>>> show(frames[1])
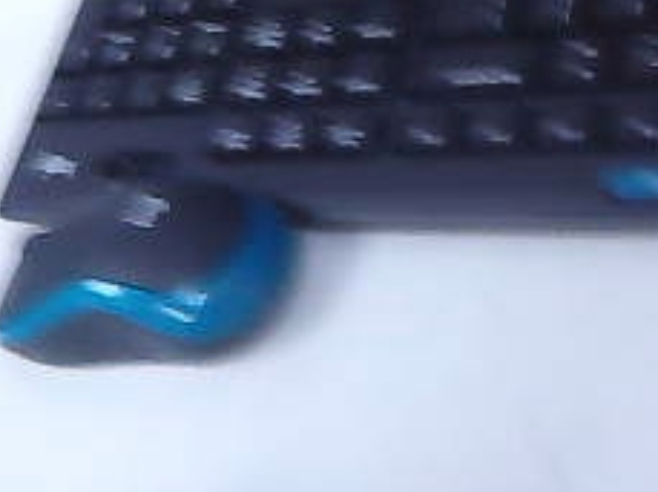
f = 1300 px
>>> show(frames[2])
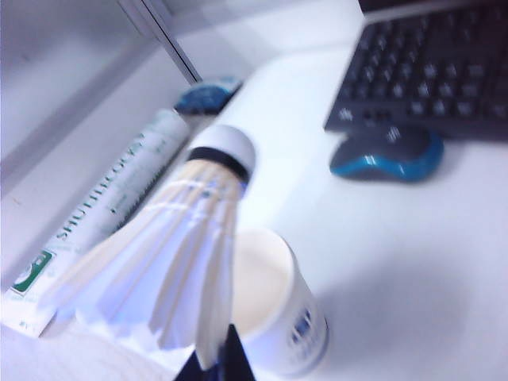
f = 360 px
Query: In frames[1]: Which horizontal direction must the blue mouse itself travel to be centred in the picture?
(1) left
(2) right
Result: 2
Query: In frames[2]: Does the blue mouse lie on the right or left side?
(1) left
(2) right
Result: 2
